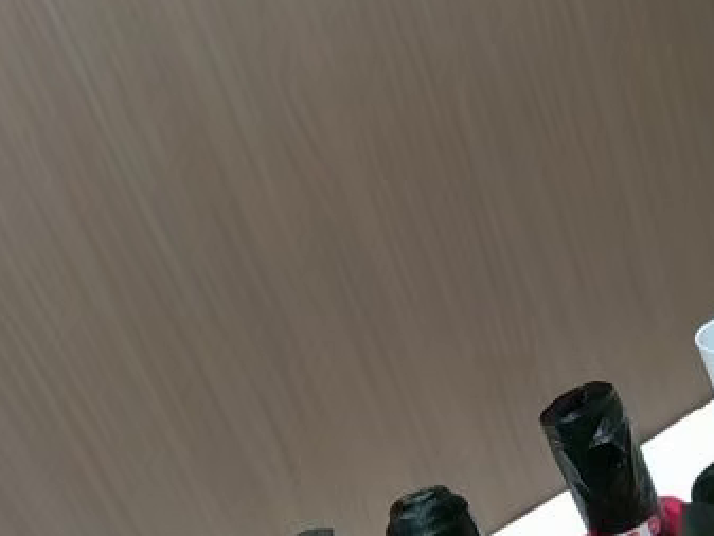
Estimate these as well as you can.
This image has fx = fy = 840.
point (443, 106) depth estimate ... 577 millimetres
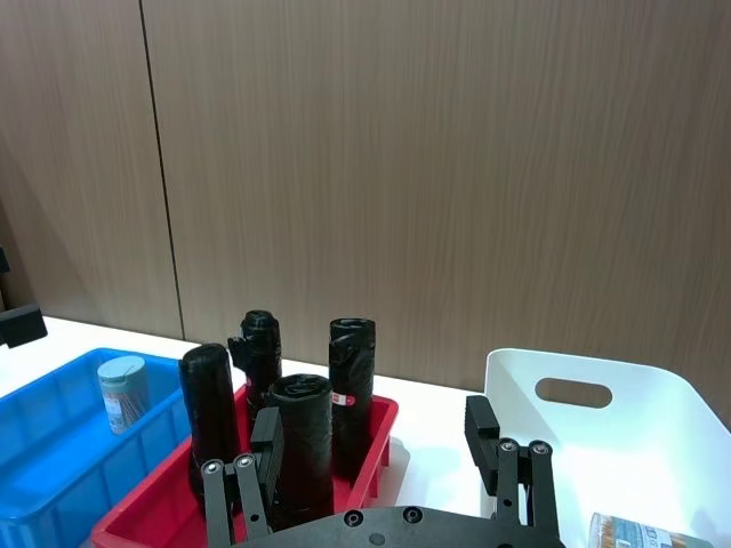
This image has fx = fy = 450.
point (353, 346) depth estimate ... 427 millimetres
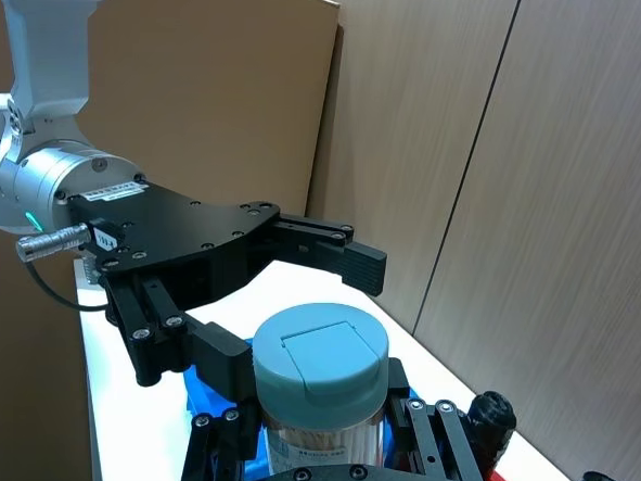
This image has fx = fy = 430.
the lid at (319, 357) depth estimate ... 132 millimetres
